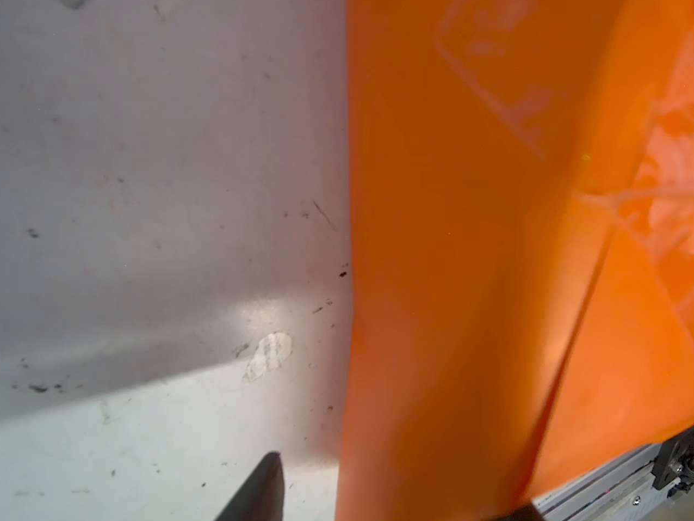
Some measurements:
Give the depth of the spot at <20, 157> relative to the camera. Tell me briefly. Around 3in.
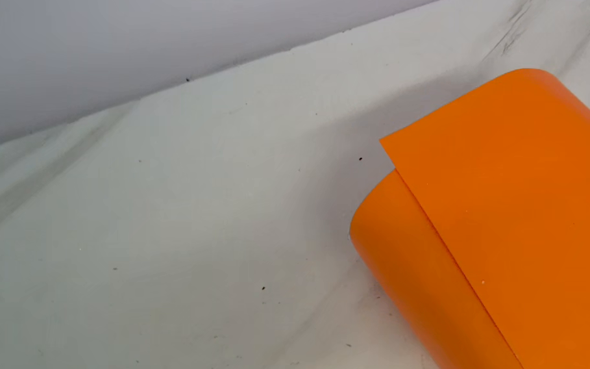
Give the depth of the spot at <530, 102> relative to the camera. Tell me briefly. Around 9in.
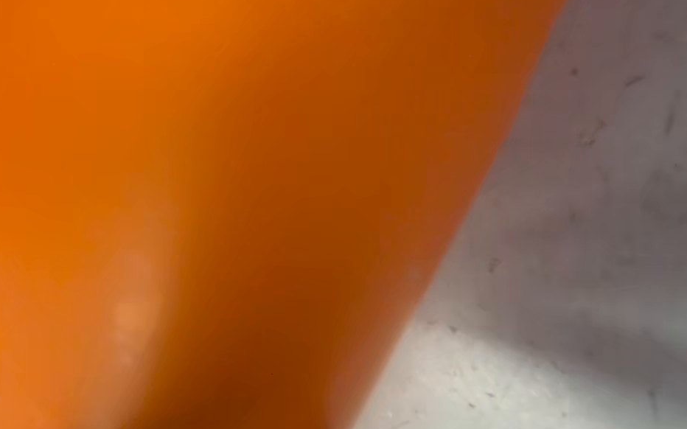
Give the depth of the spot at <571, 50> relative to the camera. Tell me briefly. Around 4in.
